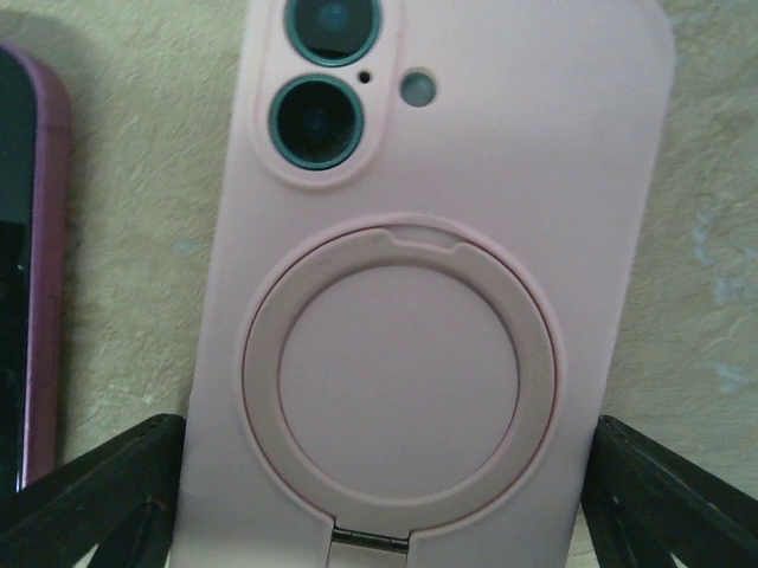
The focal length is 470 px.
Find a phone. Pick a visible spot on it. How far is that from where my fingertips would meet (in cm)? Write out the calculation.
Where the fingertips would meet: pixel (382, 442), depth ≈ 9.6 cm
Phone: pixel (441, 160), depth ≈ 7.9 cm
Ahead = object depth − fingertip depth = 7.9 − 9.6 = -1.7 cm
Right of the fingertips ≈ 1.0 cm
Down from the fingertips ≈ -5.4 cm
Total distance = √(ahead² + right² + down²) = √((-1.7)² + 1.0² + (-5.4)²) = 5.7 cm
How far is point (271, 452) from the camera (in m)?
0.084
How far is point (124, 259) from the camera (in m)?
0.094
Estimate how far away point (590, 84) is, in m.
0.078
